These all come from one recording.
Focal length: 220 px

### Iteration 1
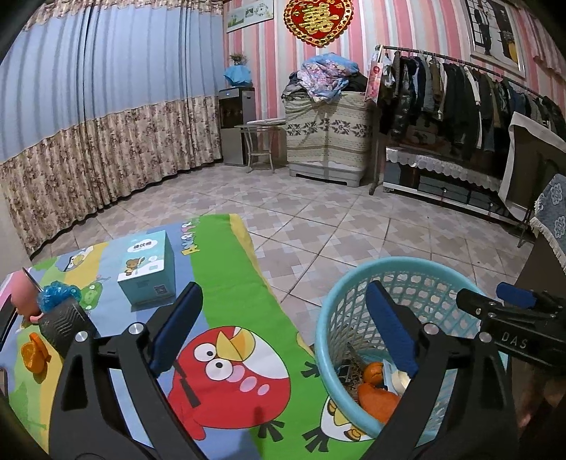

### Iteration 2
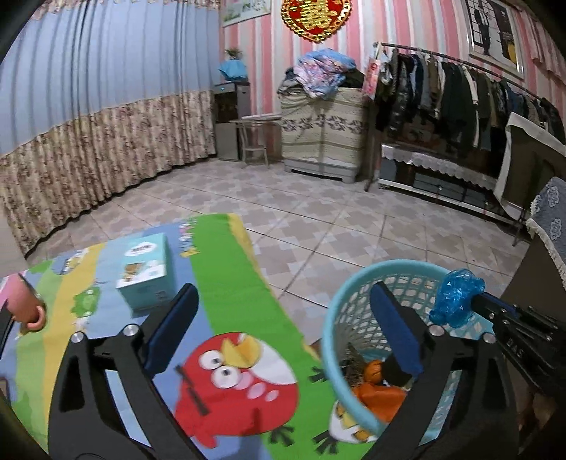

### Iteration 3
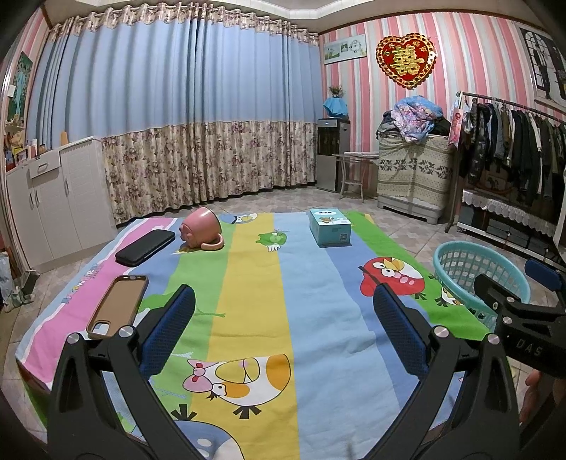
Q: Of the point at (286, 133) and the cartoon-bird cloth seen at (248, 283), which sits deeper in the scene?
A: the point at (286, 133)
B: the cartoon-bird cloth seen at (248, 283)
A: A
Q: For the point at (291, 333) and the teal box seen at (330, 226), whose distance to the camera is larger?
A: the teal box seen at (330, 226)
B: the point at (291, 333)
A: A
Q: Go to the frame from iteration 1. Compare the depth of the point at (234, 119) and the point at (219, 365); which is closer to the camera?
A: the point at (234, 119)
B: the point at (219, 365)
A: B
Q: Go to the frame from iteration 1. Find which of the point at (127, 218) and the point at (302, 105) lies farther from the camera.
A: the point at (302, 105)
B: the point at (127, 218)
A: A
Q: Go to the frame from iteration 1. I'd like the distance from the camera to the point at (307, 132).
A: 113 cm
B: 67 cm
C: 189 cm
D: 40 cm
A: C
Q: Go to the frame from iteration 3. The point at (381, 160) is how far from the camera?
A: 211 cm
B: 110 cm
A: A
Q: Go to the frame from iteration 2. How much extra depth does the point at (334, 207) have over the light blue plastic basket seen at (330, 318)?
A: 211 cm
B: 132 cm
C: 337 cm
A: B
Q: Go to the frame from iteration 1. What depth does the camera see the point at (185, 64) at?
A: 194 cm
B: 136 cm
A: A
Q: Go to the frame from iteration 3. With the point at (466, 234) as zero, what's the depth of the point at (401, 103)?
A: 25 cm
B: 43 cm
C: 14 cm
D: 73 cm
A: A
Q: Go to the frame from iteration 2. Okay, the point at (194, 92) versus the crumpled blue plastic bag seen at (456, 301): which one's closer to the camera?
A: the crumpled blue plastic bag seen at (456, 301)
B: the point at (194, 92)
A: A
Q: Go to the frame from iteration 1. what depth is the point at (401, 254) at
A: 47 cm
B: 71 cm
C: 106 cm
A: C
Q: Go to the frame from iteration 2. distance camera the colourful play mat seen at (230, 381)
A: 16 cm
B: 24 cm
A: A
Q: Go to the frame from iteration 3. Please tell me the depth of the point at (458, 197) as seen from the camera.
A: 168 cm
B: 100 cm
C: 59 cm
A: A
